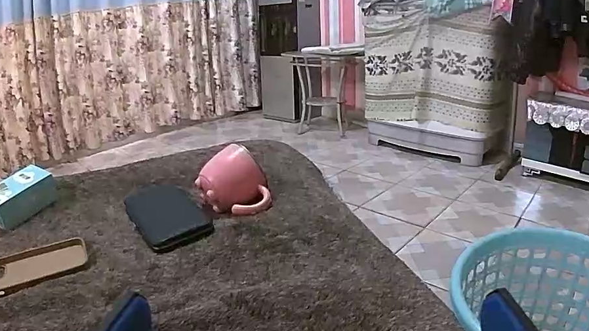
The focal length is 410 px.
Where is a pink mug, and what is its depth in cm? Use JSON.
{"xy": [233, 177], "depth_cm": 50.3}
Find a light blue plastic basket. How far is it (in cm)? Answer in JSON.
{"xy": [565, 301], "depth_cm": 43.2}
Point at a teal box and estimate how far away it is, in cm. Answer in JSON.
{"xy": [18, 196], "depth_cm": 46.9}
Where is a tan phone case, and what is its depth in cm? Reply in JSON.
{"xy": [33, 267], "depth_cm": 38.3}
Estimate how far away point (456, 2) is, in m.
1.796
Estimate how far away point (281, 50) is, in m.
2.977
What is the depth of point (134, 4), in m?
2.390
